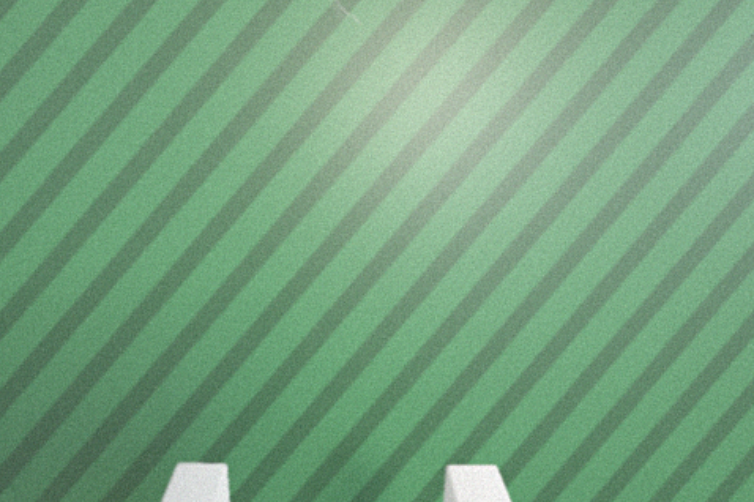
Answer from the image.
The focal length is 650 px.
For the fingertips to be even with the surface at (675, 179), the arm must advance 66 millimetres.
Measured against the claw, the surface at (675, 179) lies right.
